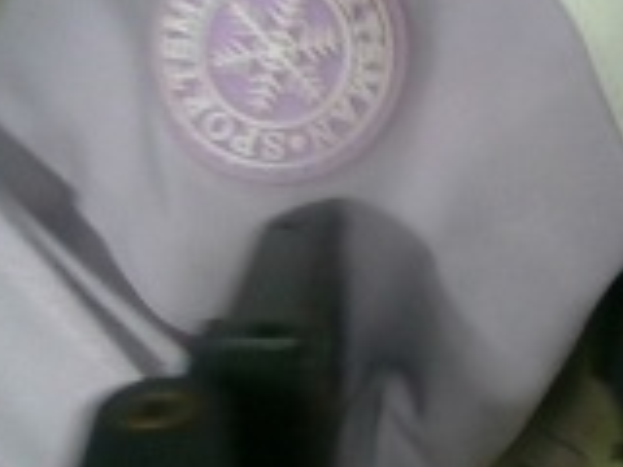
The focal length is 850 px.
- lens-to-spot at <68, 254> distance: 9.0 cm
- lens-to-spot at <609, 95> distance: 8.6 cm
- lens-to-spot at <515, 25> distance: 8.8 cm
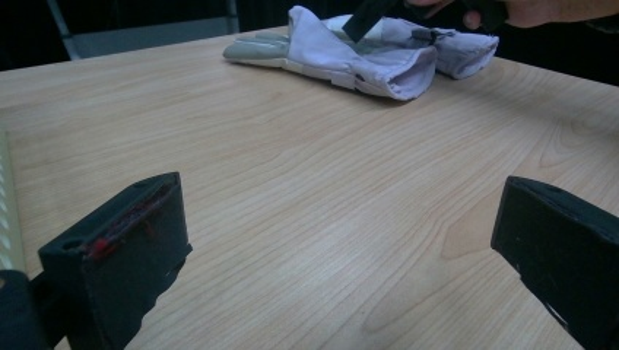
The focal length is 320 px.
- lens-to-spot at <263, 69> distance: 38.7 cm
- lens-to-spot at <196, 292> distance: 14.3 cm
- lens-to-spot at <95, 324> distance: 5.7 cm
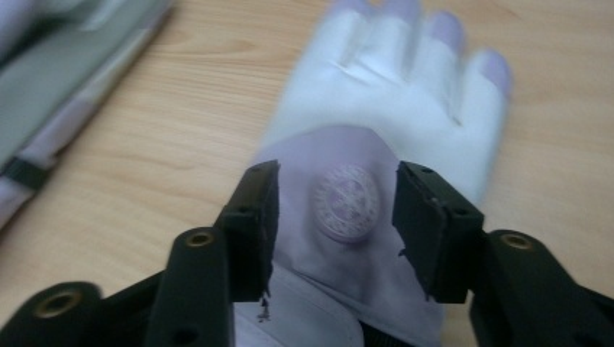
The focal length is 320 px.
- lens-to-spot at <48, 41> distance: 19.0 cm
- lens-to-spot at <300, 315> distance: 9.4 cm
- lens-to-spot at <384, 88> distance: 13.9 cm
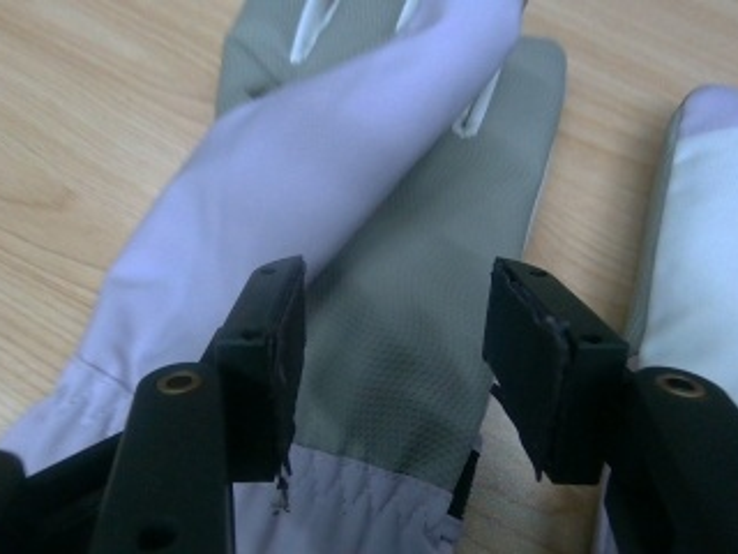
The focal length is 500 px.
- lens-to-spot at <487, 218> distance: 12.9 cm
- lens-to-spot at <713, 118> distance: 15.7 cm
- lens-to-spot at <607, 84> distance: 19.6 cm
